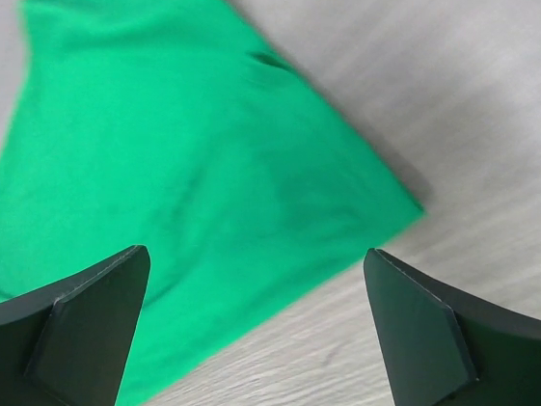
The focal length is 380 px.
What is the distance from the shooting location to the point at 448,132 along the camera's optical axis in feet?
0.587

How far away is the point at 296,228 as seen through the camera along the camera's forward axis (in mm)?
233

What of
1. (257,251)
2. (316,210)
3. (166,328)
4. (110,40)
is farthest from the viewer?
(166,328)

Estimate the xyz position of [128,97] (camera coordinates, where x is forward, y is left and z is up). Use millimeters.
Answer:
(286, 109, 80)

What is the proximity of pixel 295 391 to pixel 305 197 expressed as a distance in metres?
0.138

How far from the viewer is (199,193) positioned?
0.881 feet

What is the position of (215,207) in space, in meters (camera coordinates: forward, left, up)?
(0.263, 0.039, -0.003)

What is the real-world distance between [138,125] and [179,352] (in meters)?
0.190

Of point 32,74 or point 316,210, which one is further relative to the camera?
point 32,74

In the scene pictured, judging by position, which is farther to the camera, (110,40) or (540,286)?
(110,40)

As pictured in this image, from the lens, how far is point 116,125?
11.83 inches

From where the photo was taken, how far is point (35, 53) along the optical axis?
13.30 inches

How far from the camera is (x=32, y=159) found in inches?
14.92

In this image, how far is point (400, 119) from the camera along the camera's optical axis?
7.44 inches

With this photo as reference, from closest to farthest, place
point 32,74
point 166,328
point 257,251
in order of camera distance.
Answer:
point 257,251 → point 166,328 → point 32,74

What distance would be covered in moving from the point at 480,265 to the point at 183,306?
216 millimetres

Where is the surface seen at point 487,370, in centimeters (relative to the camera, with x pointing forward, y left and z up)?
(6.9, -4.0, -3.1)

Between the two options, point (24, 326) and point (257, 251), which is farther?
point (257, 251)

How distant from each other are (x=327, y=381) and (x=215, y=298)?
9.8cm

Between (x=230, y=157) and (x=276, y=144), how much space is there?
0.035m

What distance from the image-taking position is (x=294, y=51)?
0.690 feet

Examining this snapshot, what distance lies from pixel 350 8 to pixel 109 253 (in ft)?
0.920

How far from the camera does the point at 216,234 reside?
268 millimetres
